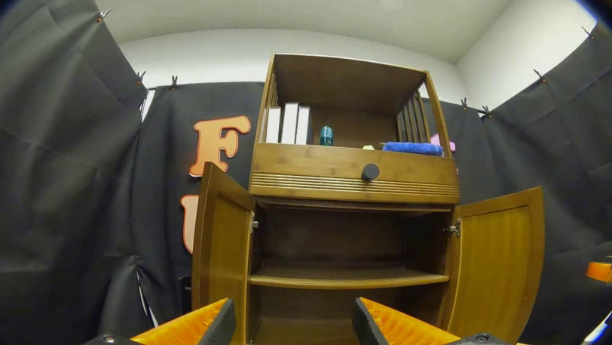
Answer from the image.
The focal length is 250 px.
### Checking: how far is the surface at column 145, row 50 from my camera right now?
Around 193.8 centimeters.

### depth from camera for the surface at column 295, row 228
I'd estimate 88.1 centimeters.

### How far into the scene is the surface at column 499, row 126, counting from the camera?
I'd say 117.7 centimeters.

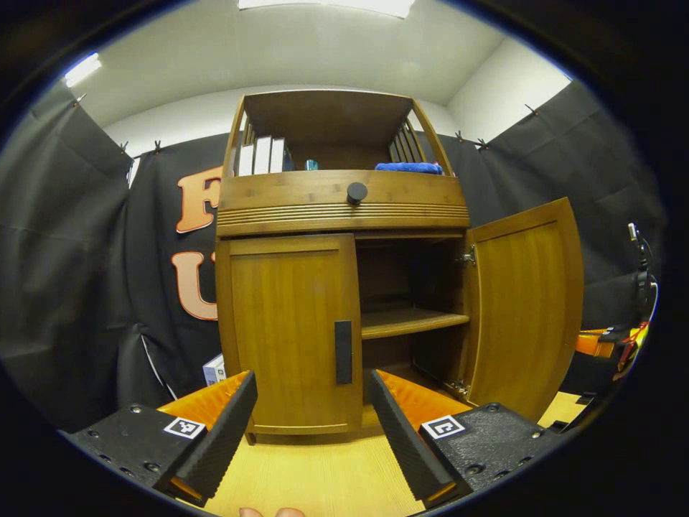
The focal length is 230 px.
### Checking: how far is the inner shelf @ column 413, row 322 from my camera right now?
Around 50.7 centimeters.

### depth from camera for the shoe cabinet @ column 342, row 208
I'd estimate 44.2 centimeters.

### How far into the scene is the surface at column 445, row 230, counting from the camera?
I'd say 48.3 centimeters.

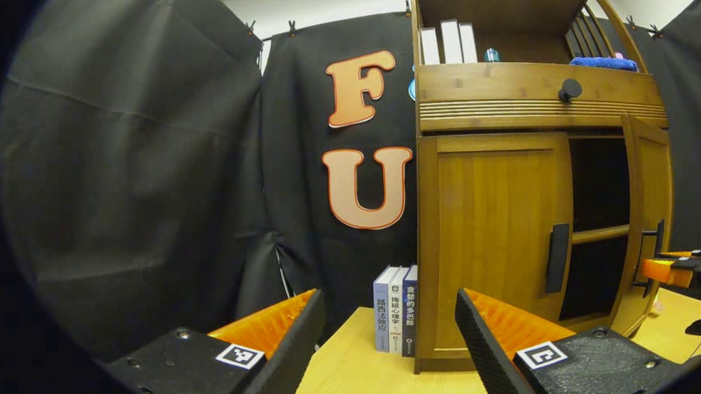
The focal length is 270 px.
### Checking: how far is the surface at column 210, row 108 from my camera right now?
Around 76.7 centimeters.

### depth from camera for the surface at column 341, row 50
I'd estimate 98.8 centimeters.

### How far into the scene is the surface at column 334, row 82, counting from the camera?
I'd say 98.5 centimeters.

